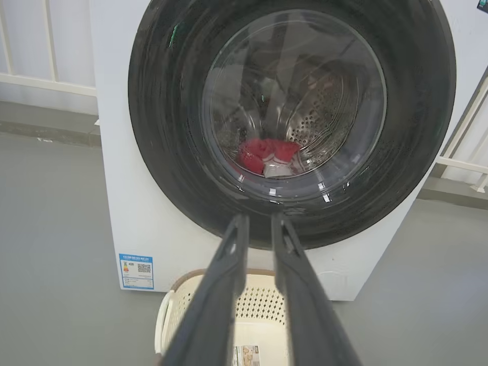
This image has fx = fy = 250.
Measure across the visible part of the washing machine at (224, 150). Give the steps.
Real span ~ 53.0 cm
Edge pixels: (102, 150), (439, 150)
Span in pixels = 439 - 102 = 337 px
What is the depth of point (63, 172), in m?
0.84
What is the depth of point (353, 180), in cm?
44.2
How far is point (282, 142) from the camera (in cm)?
53.4
